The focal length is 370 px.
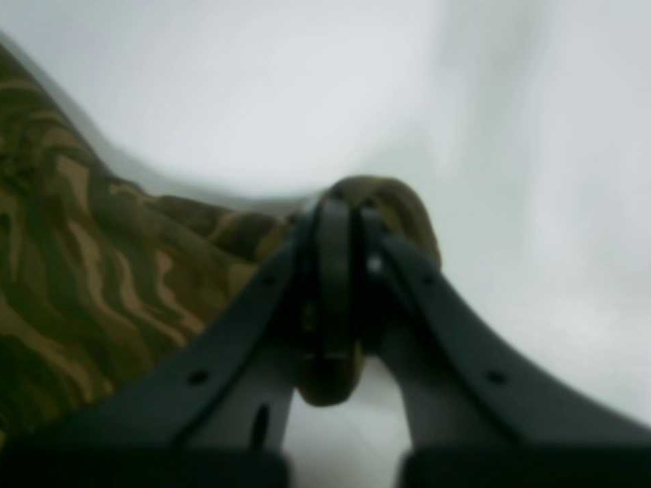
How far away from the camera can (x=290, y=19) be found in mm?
189

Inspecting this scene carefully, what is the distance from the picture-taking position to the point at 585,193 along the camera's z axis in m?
0.145

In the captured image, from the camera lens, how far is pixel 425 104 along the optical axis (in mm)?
167

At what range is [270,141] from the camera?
0.618 ft

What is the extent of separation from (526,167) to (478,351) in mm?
119

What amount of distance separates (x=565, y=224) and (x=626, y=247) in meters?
0.024

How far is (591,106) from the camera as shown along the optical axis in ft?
0.479

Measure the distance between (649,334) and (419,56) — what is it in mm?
151

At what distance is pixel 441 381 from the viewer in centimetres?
6.5

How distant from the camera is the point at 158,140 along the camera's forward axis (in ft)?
0.683

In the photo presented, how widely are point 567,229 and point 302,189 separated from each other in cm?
11.8

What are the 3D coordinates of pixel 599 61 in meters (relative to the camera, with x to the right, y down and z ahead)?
(0.114, -0.076, 0.146)

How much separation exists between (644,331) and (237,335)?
15.6cm

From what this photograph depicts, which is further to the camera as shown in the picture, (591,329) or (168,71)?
(168,71)

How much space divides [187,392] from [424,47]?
172 millimetres

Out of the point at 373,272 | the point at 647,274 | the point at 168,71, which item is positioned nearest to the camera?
the point at 373,272

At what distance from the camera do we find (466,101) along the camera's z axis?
16.1cm

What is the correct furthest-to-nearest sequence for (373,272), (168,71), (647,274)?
(168,71) > (647,274) > (373,272)

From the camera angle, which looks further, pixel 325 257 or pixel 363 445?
pixel 363 445

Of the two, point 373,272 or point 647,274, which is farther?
point 647,274

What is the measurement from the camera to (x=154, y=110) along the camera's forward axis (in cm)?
21.0

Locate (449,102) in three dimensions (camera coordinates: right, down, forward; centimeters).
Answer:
(5.6, -6.4, 16.4)

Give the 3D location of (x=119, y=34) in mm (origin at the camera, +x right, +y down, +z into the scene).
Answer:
(-118, -121, 221)
